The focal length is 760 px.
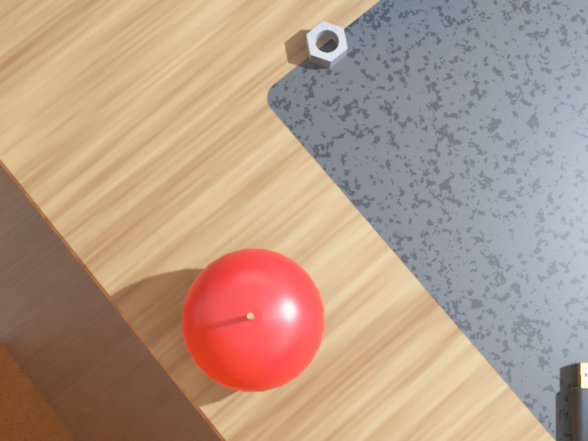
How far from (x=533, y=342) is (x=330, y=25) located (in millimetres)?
190

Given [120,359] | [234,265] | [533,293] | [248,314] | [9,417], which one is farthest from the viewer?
[120,359]

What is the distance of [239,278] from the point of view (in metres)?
0.33

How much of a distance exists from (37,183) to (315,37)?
161 mm

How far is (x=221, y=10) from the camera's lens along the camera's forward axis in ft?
1.33

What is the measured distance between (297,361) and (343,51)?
6.37 inches

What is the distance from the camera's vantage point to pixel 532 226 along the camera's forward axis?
0.39 metres

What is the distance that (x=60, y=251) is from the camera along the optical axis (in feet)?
3.40

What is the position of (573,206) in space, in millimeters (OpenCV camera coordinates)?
(143, -7, 390)

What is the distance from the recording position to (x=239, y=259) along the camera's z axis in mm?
334

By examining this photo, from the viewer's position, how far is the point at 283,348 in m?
0.32

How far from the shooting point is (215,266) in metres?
0.34

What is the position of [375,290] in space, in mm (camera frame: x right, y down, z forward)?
(41, 35, 381)

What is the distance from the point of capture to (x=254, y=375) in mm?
324

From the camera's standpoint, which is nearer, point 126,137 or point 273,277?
point 273,277

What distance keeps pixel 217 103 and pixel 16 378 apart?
70.1 centimetres

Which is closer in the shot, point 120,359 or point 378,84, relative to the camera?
point 378,84
